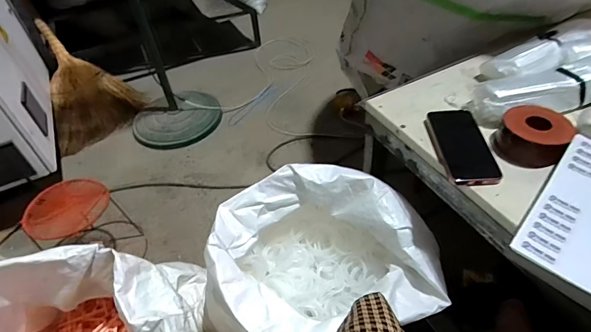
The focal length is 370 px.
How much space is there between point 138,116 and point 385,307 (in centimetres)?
152.7

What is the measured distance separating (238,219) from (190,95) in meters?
1.144

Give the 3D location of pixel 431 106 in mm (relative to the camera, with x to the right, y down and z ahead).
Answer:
(257, -113, 700)

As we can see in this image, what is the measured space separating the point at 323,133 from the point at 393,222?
2.958 feet

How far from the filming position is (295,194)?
0.732 m

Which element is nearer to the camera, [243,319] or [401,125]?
[243,319]

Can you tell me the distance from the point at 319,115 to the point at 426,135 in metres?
1.005

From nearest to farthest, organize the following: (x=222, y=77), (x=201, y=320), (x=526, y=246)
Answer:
(x=526, y=246) < (x=201, y=320) < (x=222, y=77)

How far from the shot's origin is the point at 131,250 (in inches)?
48.01

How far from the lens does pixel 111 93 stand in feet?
5.646

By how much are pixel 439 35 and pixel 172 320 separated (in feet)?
2.847

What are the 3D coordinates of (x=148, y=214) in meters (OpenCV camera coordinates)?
(-0.531, 0.175, 1.336)

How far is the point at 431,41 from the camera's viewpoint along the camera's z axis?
3.055ft

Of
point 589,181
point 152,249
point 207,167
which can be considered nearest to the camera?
point 589,181

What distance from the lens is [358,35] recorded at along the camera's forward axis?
3.601 feet

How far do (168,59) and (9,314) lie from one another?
1.630m

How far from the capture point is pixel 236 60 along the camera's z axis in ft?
6.677

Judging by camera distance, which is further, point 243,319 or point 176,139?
point 176,139

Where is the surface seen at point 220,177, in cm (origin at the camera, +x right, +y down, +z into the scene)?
(-29.4, 4.5, 144.4)

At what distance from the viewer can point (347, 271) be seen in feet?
2.540

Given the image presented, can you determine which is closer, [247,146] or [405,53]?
[405,53]

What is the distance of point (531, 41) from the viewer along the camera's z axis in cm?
75.3

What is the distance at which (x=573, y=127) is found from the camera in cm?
57.0
